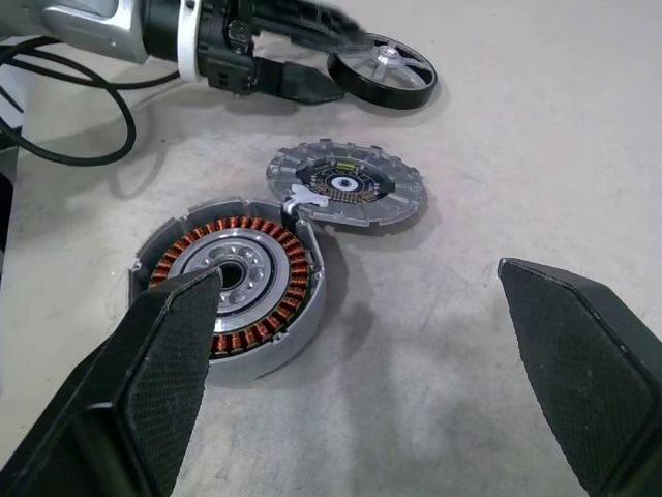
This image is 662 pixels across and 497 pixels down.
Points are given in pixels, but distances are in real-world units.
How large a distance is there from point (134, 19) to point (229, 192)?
114 mm

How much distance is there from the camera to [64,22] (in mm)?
231

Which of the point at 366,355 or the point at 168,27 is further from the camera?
the point at 168,27

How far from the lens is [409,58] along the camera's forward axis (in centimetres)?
32.8

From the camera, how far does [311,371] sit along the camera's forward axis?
0.613 feet

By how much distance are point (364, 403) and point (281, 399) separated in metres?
0.037

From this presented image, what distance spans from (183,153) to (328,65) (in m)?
0.134

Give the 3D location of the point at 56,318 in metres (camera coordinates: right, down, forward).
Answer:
(-0.149, 0.039, 0.222)

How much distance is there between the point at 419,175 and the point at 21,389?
0.789 ft

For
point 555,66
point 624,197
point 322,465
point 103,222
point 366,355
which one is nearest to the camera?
point 322,465

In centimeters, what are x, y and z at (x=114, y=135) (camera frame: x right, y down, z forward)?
(-16.9, -9.0, 32.3)

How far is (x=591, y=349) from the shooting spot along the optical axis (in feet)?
0.224

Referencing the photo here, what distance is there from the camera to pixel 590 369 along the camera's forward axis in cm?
6.8

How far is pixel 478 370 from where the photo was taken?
0.582ft

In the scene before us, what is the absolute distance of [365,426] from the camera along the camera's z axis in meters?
0.169

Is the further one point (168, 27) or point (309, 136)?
point (309, 136)

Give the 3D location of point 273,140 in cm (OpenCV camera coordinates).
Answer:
(-3.8, -7.9, 29.8)

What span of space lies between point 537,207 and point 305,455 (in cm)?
17.9

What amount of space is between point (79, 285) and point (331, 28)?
23.0cm

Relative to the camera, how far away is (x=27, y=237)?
0.264 meters

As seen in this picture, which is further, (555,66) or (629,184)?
(555,66)

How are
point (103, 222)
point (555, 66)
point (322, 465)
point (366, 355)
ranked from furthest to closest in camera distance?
point (555, 66) > point (103, 222) > point (366, 355) > point (322, 465)

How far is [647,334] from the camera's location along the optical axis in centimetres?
6.5
